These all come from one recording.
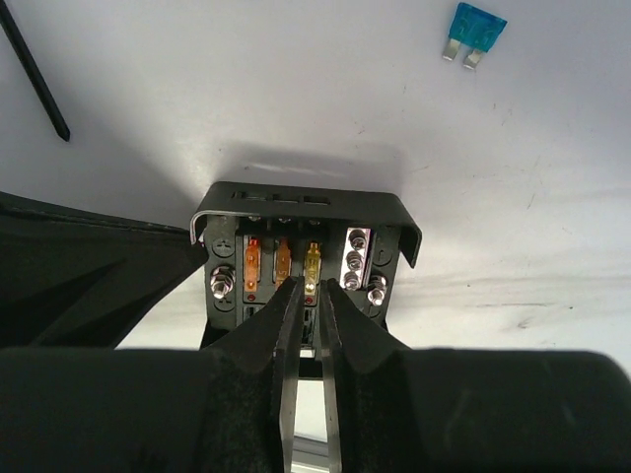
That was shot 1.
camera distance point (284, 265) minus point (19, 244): 1.8in
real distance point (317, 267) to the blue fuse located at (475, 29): 4.2in
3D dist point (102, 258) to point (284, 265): 2.5in
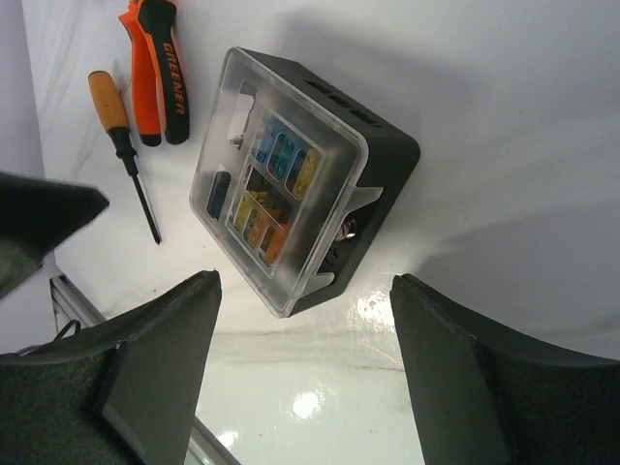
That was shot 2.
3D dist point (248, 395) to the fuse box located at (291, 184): 7.0in
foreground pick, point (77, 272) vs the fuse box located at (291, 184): The fuse box located at (291, 184)
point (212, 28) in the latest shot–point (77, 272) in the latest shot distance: 18.4in
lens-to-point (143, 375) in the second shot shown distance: 3.2in
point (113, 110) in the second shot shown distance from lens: 12.8in
